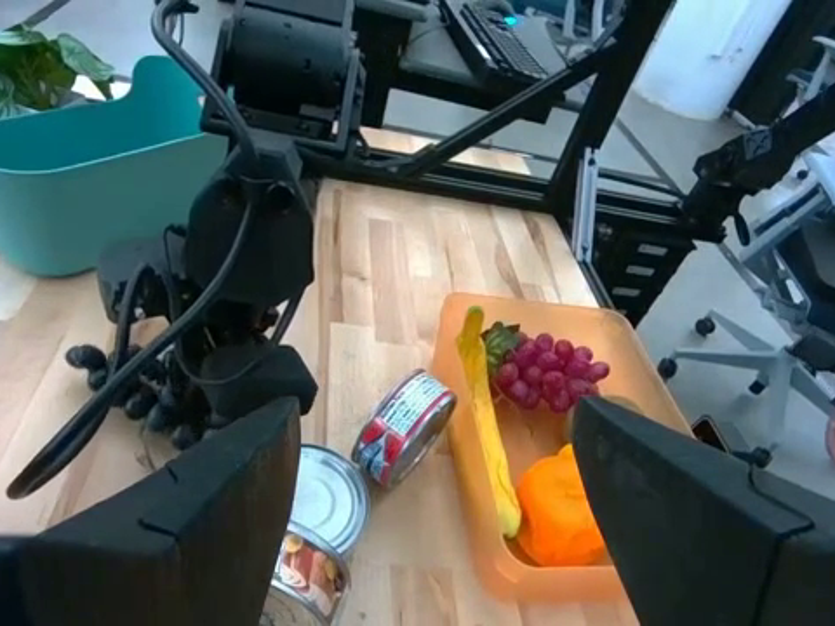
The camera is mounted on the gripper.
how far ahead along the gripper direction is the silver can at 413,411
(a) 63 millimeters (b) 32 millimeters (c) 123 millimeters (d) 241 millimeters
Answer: (d) 241 millimeters
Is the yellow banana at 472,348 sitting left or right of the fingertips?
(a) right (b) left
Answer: (a) right
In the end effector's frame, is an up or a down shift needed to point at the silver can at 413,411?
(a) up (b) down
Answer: (b) down
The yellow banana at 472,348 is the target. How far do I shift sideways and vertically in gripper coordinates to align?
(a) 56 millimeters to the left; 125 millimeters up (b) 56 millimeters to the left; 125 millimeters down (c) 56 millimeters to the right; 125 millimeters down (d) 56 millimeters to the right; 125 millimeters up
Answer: (c) 56 millimeters to the right; 125 millimeters down
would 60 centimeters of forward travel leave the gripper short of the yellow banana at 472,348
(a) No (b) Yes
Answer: (a) No
